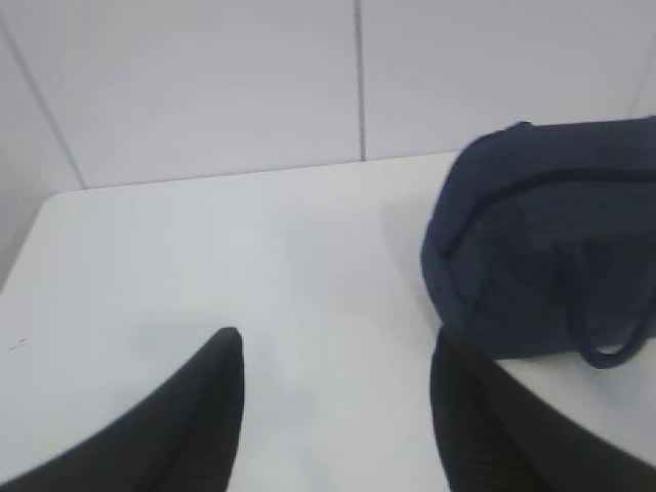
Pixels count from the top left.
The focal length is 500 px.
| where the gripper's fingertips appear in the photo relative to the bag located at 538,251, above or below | below |
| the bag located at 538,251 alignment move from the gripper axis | 0.124 m right, 0.050 m down |
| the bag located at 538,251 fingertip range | 0.226 m |
